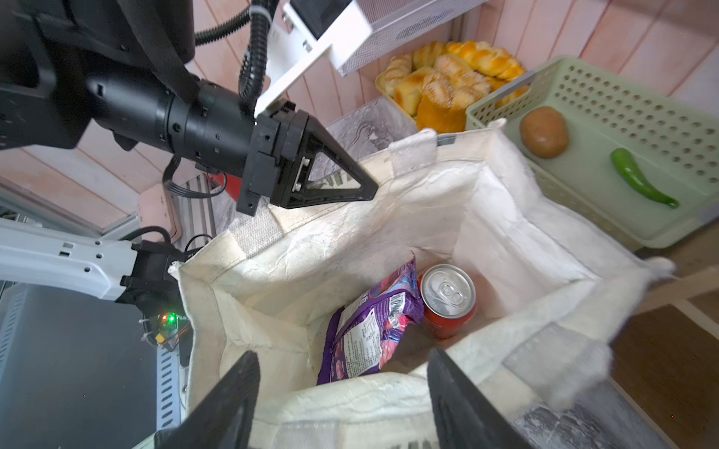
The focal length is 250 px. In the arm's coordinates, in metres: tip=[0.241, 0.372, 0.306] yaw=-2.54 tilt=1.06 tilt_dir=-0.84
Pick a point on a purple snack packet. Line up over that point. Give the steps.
Purple snack packet: pixel (370, 326)
Where the gripper would land: (372, 376)
Error right in the picture ~ -0.011 m
Error up in the picture ~ 0.049 m
Picture right, in the arm's axes = (cos(yaw), sin(yaw)) = (cos(-2.54), sin(-2.54)) = (-0.824, -0.566)
Picture up, in the arm's axes = (-sin(yaw), cos(yaw)) = (0.566, -0.824)
Move = error right * picture right + error up * picture up = -0.011 * (-0.824, -0.566) + 0.049 * (0.566, -0.824) = (0.037, -0.034) m
Goal = tip + move = (0.241, 0.372) + (0.037, -0.034) = (0.278, 0.338) m
Distance to move = sqrt(0.037**2 + (-0.034)**2) = 0.050 m
Lined up before the move (within 0.02 m)? 0.050 >= 0.02, so no
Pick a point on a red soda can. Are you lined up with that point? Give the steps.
Red soda can: pixel (448, 296)
Where the gripper would land: (372, 376)
Error right in the picture ~ 0.075 m
Error up in the picture ~ 0.071 m
Picture right, in the arm's axes = (cos(yaw), sin(yaw)) = (cos(-2.54), sin(-2.54)) = (-0.824, -0.566)
Picture up, in the arm's axes = (-sin(yaw), cos(yaw)) = (0.566, -0.824)
Move = error right * picture right + error up * picture up = 0.075 * (-0.824, -0.566) + 0.071 * (0.566, -0.824) = (-0.022, -0.101) m
Goal = tip + move = (0.241, 0.372) + (-0.022, -0.101) = (0.219, 0.271) m
Distance to move = sqrt((-0.022)**2 + (-0.101)**2) = 0.103 m
Lined up (within 0.02 m)? 0.103 >= 0.02, so no
